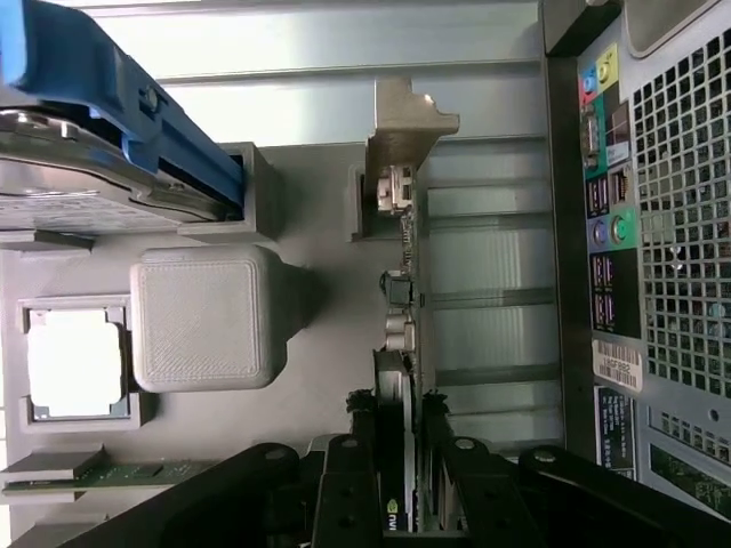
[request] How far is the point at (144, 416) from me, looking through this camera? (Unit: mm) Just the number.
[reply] 215
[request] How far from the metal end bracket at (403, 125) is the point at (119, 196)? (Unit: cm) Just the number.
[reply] 8.2
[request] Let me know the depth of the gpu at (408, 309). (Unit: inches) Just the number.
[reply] 5.9
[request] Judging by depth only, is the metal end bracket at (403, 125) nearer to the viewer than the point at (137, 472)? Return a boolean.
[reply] True
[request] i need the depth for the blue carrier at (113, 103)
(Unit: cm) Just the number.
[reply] 8.5
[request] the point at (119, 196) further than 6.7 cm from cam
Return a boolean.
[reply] True
